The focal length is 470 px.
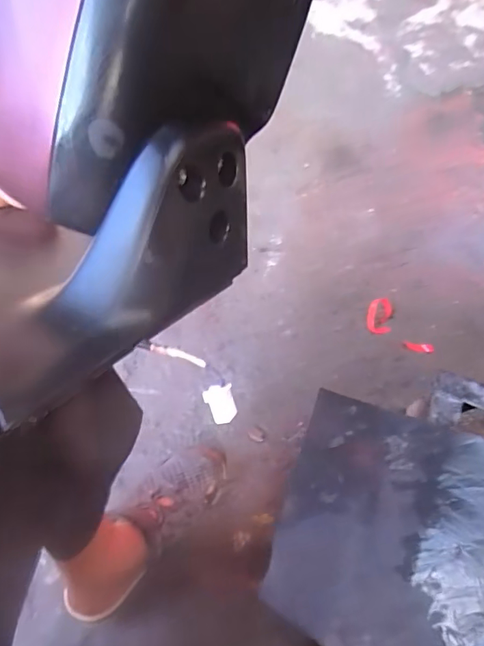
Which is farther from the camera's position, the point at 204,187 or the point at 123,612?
the point at 123,612

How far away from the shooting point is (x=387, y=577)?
13.28 inches

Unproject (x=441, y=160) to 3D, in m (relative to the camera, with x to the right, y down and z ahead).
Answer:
(0.459, -0.368, 1.048)

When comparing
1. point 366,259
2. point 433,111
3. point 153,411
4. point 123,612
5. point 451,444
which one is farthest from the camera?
point 433,111

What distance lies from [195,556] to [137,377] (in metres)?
0.32

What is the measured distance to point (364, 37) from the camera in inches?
49.88

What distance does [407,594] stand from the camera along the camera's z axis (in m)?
0.33

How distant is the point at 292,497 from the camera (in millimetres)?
400

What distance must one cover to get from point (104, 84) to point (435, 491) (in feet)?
1.17

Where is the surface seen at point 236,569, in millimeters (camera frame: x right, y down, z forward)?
(-5, 346, 642)

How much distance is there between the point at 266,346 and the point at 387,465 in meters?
0.47

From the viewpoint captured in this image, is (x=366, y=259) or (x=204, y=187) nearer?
(x=204, y=187)

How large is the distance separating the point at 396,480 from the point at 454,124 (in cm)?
101.5

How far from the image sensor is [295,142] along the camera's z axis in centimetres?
106.5

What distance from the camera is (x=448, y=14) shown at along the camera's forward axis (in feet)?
4.11

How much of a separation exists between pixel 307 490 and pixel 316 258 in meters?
0.62

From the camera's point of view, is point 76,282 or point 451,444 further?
point 451,444

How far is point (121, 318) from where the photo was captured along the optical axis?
7.70 inches

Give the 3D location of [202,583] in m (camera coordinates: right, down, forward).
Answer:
(-0.053, 0.366, 0.647)

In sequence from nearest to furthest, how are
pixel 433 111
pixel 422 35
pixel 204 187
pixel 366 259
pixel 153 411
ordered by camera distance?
pixel 204 187
pixel 153 411
pixel 366 259
pixel 433 111
pixel 422 35

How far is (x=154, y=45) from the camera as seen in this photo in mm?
204

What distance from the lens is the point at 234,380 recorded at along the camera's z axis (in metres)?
0.82

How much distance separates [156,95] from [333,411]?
0.31 m
